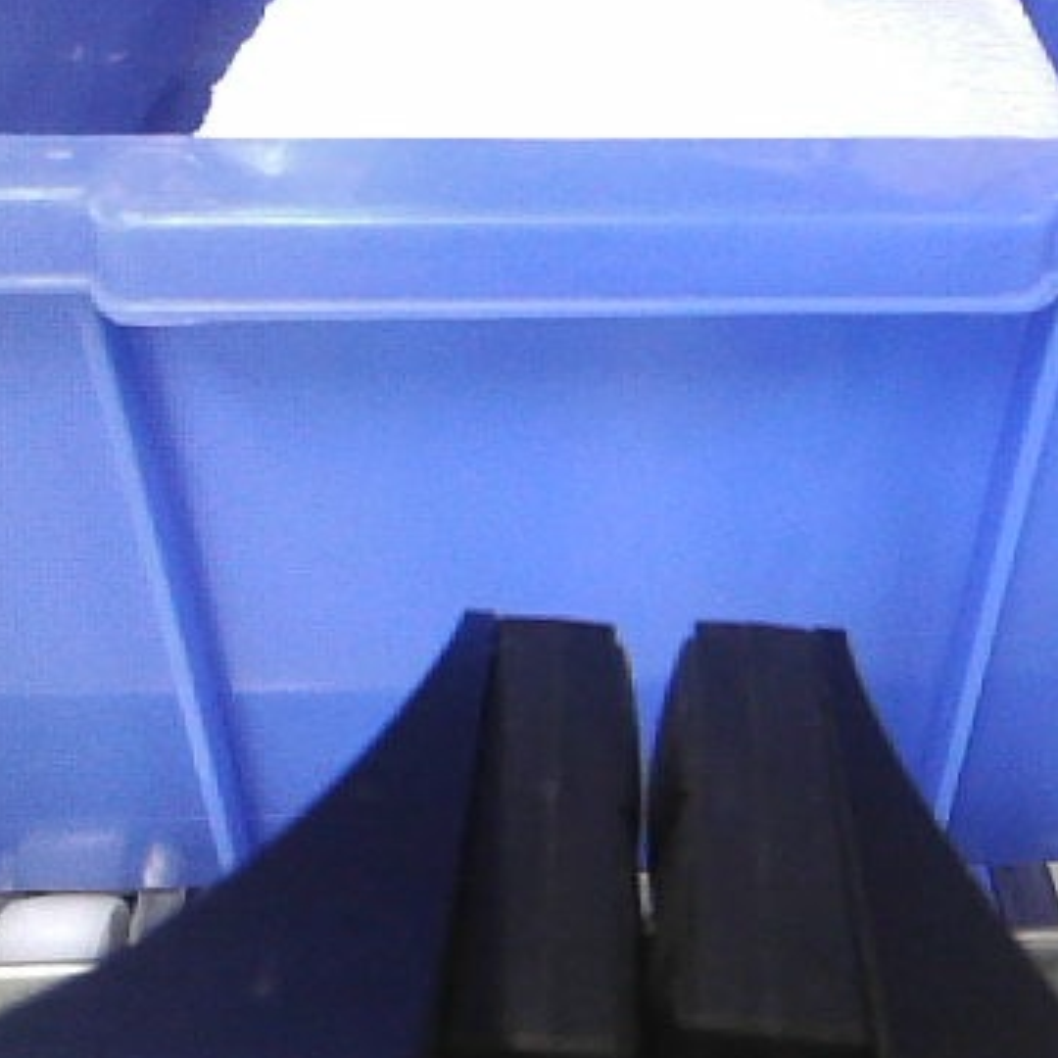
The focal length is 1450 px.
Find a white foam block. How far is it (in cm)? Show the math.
Pixel: (642, 51)
Edge pixels: (243, 46), (1048, 53)
Span in the image = √((1048 − 243)² + (53 − 46)²) = 805 px
Actual span ≈ 25.3 cm
Depth = focal length × actual span / span in the image = 1450 × 25.3 / 805 = 45.6 cm
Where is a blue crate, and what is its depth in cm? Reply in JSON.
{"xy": [580, 409], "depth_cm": 21.8}
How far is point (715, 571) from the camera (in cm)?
24.1
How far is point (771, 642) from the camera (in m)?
0.107
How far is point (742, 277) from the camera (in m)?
0.184
